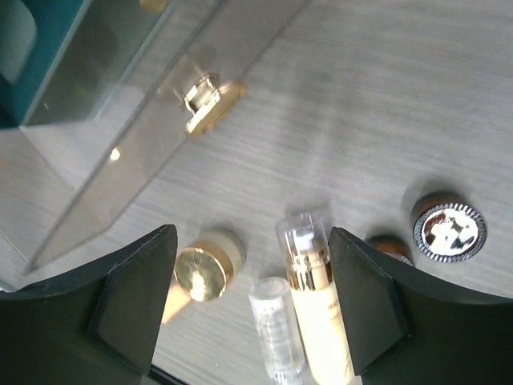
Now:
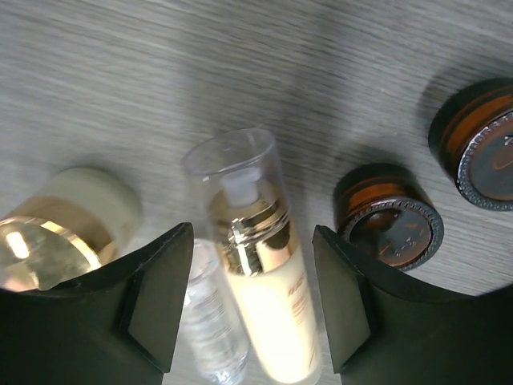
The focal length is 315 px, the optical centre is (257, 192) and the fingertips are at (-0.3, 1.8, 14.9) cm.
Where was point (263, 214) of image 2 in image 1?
[315, 255]
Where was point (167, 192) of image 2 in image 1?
[262, 246]
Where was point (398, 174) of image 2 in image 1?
[395, 242]
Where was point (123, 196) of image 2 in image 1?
[238, 246]
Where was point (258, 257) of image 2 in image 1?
[311, 279]
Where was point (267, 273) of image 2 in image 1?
[315, 291]
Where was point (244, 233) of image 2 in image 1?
[303, 265]
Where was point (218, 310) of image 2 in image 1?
[286, 321]
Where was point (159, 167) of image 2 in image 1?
[259, 230]
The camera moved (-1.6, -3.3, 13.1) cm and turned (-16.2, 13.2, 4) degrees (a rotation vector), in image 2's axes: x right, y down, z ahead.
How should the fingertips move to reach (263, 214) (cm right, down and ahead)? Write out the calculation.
Match in image 1: (315, 255)
Lens distortion: small
With the camera's turn undone = (315, 255) rotated by (16.2, -13.2, -4) degrees = (242, 163)
Shift in y = 163 − 214 = -51 px
Pixels from centre = 163 − 192 = -29 px
Depth = (focal length × move down − pixels from centre × move ahead) / shift = (315 × (-3.3) − (-29) × 13.1) / (-51) = (-1039.5 − (-379.9)) / (-51) = -659.6 / (-51) = 12.9 cm
Right of the camera = (x − centre x) × depth / focal length = (263 − 257) × 12.9 / 315 = 0.2 cm
Down from the camera = (y − centre y) × depth / focal length = (214 − 192) × 12.9 / 315 = 0.9 cm
Offset = (right, down, depth) − fingertips = (0.2, 0.9, 12.9) − (-0.3, 1.8, 14.9) = (0.5, -0.9, -2.0) cm
Between the fingers? no
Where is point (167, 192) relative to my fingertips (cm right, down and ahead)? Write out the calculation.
Match in image 1: (262, 246)
Lens distortion: small
With the camera's turn undone = (262, 246) rotated by (16.2, -13.2, -4) degrees = (189, 158)
Shift in y = 158 − 192 = -34 px
Pixels from centre = 158 − 192 = -34 px
Depth = (focal length × move down − pixels from centre × move ahead) / shift = (315 × (-3.3) − (-34) × 13.1) / (-34) = (-1039.5 − (-445.4)) / (-34) = -594.1 / (-34) = 17.5 cm
Right of the camera = (x − centre x) × depth / focal length = (167 − 257) × 17.5 / 315 = -5.0 cm
Down from the camera = (y − centre y) × depth / focal length = (192 − 192) × 17.5 / 315 = 0.0 cm
Offset = (right, down, depth) − fingertips = (-5.0, 0.0, 17.5) − (-0.3, 1.8, 14.9) = (-4.7, -1.8, 2.6) cm
Between the fingers? no
